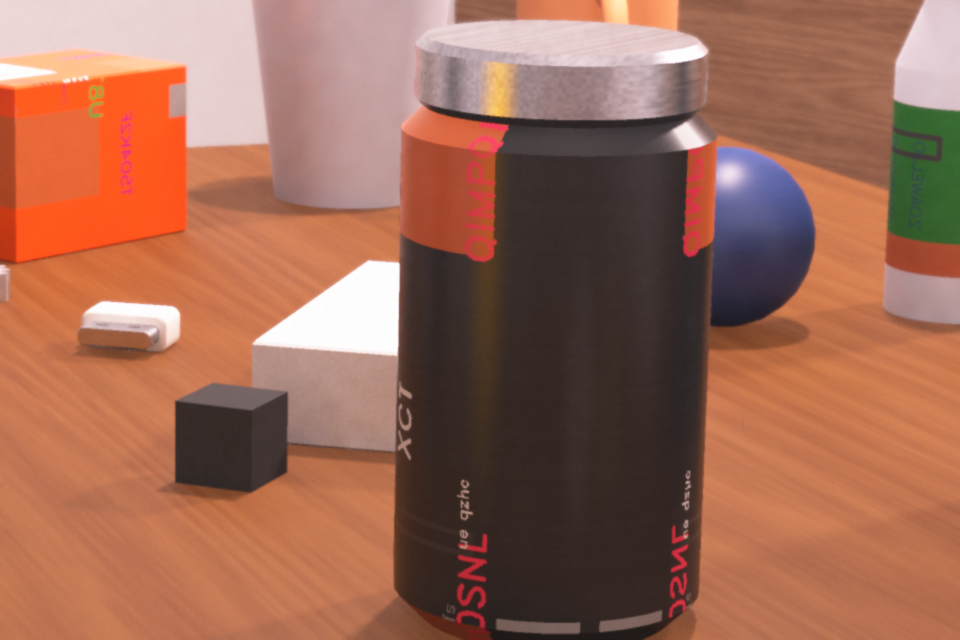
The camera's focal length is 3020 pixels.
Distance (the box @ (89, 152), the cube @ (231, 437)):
31 cm
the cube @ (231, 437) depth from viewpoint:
76 cm
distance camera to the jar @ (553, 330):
62 cm
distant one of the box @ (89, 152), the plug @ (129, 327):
The box
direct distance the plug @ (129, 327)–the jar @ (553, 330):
30 cm
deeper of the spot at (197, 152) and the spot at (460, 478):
The spot at (197, 152)
